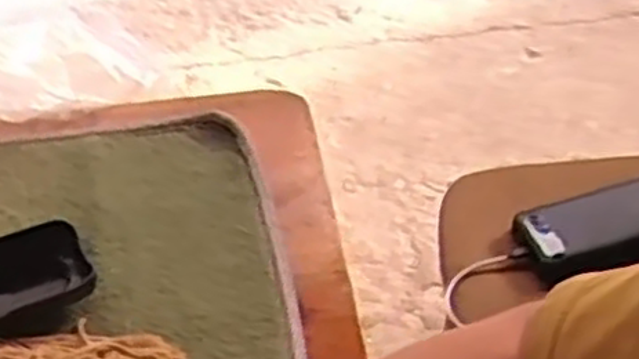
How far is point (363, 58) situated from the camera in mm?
1728

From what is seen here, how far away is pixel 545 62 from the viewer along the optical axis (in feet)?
5.64

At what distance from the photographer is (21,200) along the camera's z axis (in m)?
0.58

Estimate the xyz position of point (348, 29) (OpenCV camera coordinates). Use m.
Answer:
(0.053, -0.274, 1.767)

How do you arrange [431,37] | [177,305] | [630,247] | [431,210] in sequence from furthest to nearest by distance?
[431,37]
[431,210]
[630,247]
[177,305]

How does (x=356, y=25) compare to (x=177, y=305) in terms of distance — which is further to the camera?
(x=356, y=25)

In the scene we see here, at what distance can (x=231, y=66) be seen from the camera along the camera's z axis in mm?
1731

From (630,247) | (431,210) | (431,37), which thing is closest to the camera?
(630,247)

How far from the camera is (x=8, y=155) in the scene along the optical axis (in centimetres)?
59.9

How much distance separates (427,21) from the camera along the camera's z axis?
5.781ft

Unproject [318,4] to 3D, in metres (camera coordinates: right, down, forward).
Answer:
(-0.003, -0.326, 1.801)

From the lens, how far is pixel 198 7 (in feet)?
5.88

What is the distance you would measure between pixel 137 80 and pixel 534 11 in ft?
4.19

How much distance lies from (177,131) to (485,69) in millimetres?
1174

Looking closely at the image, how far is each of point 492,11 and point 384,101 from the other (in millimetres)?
318

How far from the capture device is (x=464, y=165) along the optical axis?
62.37 inches

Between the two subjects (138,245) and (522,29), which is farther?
(522,29)

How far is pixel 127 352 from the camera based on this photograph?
0.49 m

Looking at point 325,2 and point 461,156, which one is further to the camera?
point 325,2

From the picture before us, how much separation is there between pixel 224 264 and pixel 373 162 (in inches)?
40.50

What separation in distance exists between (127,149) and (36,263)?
4.08 inches

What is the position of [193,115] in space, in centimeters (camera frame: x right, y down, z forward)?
(-8.2, -4.2, 62.3)

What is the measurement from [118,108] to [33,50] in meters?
0.07
